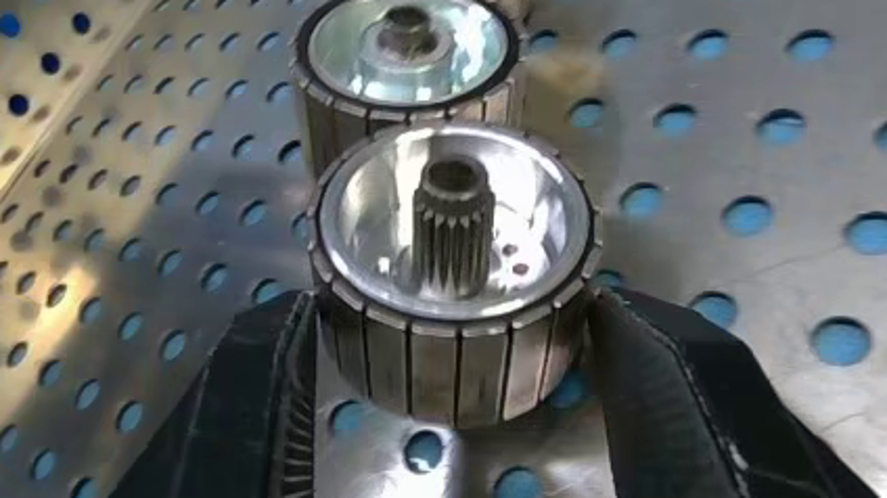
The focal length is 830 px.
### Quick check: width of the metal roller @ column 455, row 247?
0.032 metres.

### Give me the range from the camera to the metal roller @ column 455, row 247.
0.094 metres.

